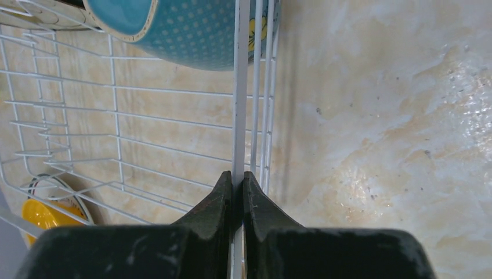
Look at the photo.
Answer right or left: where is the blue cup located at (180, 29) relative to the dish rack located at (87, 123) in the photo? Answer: right
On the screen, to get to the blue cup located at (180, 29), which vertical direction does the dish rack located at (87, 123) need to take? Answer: up
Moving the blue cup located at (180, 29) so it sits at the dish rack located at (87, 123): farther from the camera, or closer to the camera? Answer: farther
